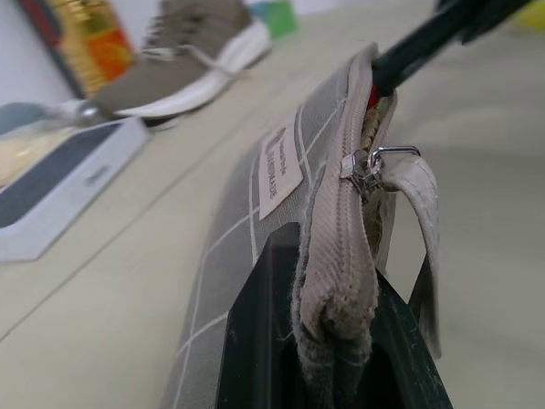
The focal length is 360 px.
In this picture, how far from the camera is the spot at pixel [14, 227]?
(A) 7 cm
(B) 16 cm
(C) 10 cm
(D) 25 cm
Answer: D
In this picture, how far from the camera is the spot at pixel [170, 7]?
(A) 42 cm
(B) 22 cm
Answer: A
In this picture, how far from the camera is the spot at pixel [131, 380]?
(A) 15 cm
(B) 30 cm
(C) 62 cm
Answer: A
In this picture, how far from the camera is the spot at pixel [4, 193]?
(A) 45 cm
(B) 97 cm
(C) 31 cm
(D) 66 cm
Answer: C
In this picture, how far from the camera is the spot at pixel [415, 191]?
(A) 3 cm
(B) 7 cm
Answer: B
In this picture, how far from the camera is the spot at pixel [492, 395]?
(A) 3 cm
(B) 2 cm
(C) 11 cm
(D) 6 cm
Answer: C
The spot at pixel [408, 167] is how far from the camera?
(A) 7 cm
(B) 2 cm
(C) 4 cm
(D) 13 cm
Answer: A
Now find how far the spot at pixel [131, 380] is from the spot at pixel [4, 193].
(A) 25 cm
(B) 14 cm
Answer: A
